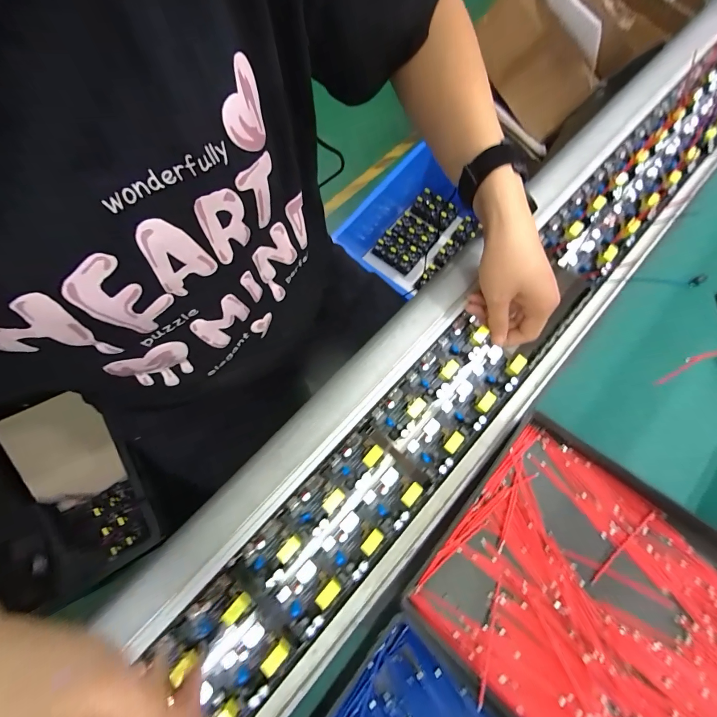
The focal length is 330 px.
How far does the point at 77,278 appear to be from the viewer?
0.584 ft

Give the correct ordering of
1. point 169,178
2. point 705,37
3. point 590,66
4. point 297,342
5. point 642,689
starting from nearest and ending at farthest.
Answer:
point 169,178 → point 642,689 → point 297,342 → point 705,37 → point 590,66

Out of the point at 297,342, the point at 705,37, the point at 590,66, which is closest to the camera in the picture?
the point at 297,342

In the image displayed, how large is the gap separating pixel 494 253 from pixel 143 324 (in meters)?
0.284

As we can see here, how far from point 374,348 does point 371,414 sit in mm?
66

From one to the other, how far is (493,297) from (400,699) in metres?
0.321

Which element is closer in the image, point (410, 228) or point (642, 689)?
point (642, 689)

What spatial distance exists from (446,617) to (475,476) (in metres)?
0.109

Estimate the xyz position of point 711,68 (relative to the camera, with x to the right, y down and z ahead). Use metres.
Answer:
(0.522, -0.428, 0.481)

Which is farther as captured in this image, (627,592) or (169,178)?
(627,592)

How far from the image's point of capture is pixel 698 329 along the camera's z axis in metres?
0.349

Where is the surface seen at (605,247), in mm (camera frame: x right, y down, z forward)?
(287, -129, 378)

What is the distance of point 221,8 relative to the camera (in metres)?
0.169

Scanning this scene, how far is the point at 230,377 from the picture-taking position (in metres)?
0.363

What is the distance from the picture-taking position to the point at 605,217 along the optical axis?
0.395m

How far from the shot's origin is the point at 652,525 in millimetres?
258

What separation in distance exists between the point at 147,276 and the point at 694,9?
6.178ft

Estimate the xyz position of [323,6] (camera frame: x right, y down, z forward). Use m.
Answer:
(-0.023, -0.234, 0.216)

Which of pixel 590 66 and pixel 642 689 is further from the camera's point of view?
pixel 590 66

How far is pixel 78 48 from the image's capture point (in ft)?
0.474

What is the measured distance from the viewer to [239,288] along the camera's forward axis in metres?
0.275

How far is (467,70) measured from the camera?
0.957ft

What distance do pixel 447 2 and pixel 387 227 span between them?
2.835ft
